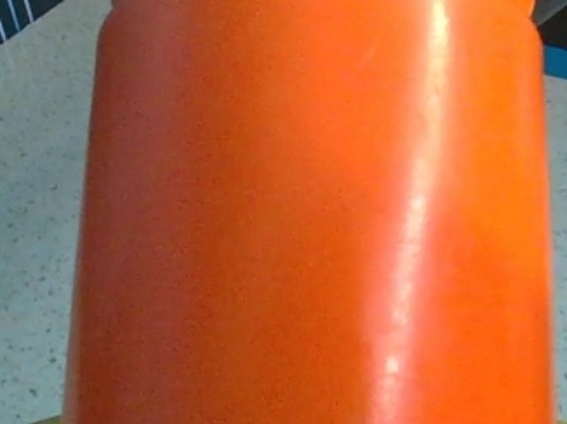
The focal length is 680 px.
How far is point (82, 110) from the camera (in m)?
0.53
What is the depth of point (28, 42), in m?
0.60
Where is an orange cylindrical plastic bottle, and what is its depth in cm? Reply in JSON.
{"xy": [308, 421], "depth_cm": 5.3}
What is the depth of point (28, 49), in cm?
59.5
